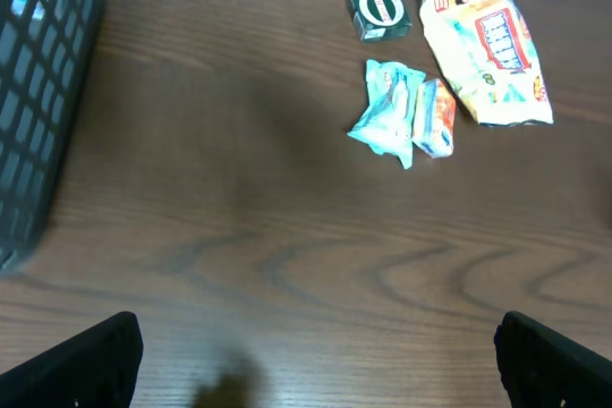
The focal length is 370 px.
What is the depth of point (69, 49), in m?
0.321
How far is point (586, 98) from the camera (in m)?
0.502
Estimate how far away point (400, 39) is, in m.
0.465
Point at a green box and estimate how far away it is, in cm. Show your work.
Position in the image: (382, 20)
Endpoints: (354, 20), (410, 20)
Size in pixels = 410 - 354 = 56 px
Actual size: about 7.0 cm
Depth = focal length * actual size / size in pixels = 370 * 7.0 / 56 = 46.2 cm
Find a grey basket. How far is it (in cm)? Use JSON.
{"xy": [22, 41], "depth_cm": 24.9}
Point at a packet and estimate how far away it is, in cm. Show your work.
Position in the image: (475, 28)
Endpoints: (443, 73), (535, 49)
Size in pixels = sqrt((535 - 443)^2 + (73 - 49)^2) = 95 px
Actual size: about 11.1 cm
Depth = focal length * actual size / size in pixels = 370 * 11.1 / 95 = 43.2 cm
